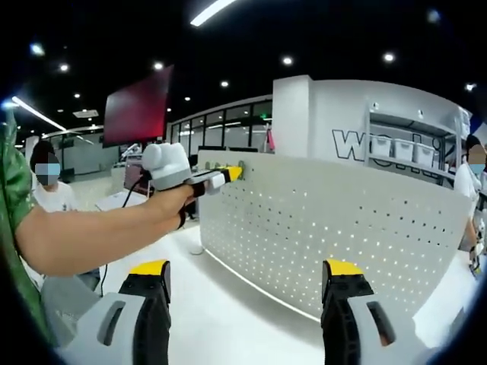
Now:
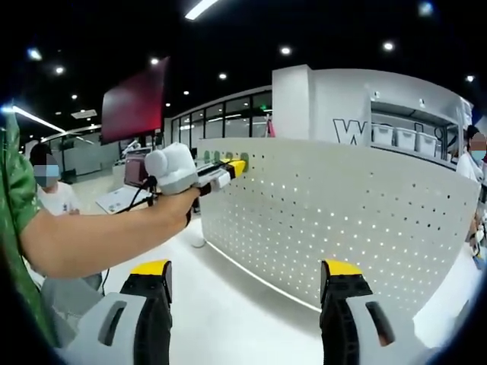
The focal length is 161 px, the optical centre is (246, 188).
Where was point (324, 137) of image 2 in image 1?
[323, 147]
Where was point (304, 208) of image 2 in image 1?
[300, 222]
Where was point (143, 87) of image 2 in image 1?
[146, 94]
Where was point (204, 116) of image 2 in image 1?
[204, 123]
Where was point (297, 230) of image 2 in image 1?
[293, 242]
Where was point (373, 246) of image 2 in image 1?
[364, 258]
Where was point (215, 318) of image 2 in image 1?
[212, 324]
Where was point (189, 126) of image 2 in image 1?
[189, 132]
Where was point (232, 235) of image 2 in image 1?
[230, 244]
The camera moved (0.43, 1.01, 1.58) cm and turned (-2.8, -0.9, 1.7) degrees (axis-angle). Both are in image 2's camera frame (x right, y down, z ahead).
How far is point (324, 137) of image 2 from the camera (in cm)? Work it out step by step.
In image 1: (323, 147)
Lens distortion: too large to triangulate
Depth by eye ≈ 233.9 cm
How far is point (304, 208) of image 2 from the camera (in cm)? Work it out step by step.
In image 1: (300, 222)
Lens distortion: small
Without the rotation = (300, 222) rotated by (2.8, 0.9, -1.7) degrees = (303, 212)
Parallax in y = 212 − 208 = 4 px, too small to triangulate
Depth by eye ≈ 27.4 cm
